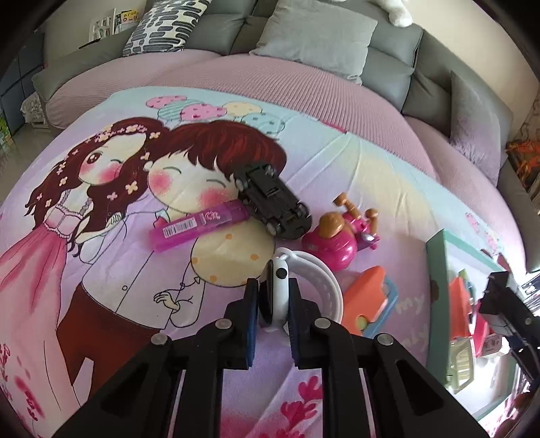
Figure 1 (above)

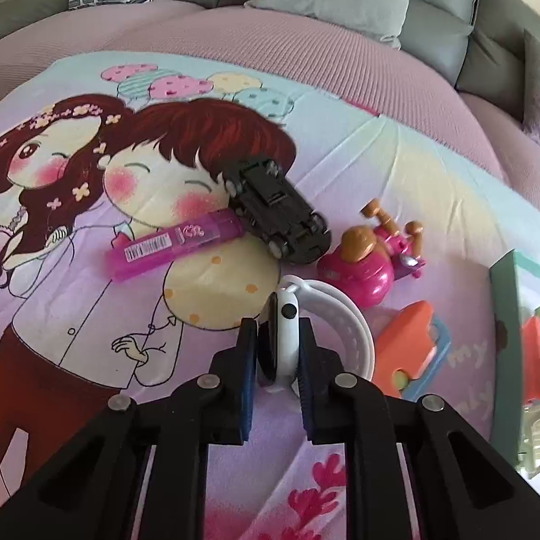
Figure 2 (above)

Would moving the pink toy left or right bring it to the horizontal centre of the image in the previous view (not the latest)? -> right
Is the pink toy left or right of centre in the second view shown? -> left
